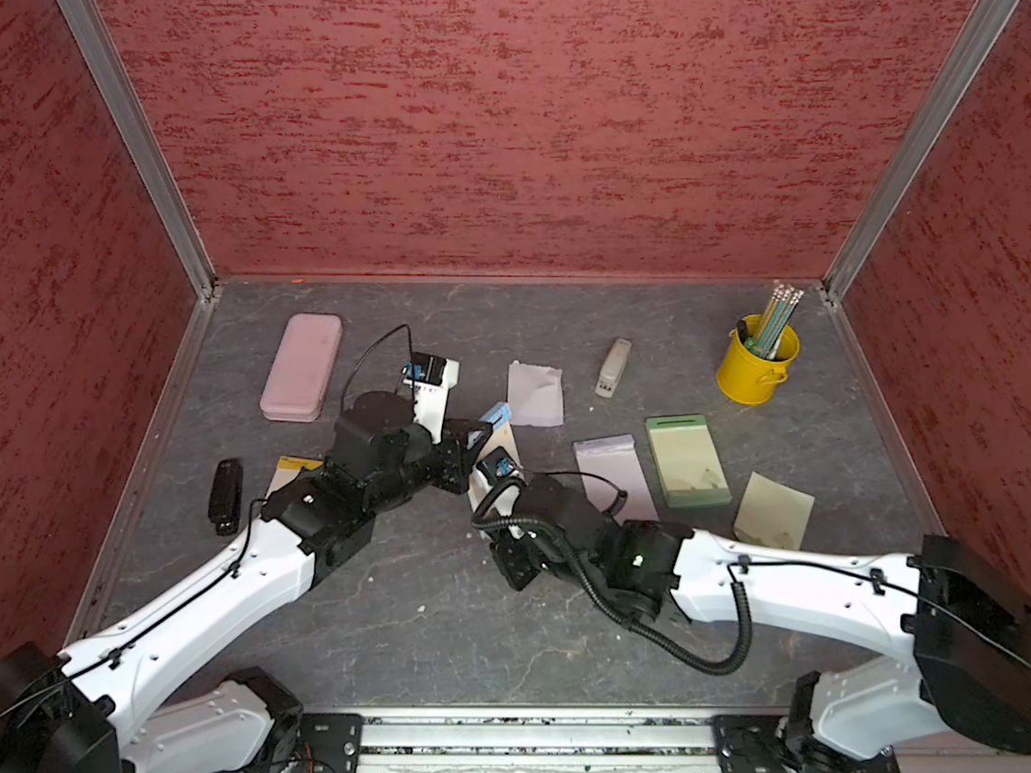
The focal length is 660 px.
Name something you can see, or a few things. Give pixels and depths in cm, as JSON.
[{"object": "small black device", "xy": [229, 478], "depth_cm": 94.1}, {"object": "bundle of pencils", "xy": [782, 301], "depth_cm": 97.9}, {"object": "yellow pencil cup", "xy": [746, 377], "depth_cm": 101.8}]
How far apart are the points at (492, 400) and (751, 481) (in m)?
0.41
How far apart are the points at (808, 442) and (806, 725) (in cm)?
47.4
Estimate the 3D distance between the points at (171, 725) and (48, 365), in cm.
51.0
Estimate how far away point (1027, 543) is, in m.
0.83
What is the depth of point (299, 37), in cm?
90.7
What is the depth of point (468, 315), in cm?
118.5
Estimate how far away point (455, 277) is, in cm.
126.5
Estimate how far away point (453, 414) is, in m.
1.05
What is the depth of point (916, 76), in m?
0.96
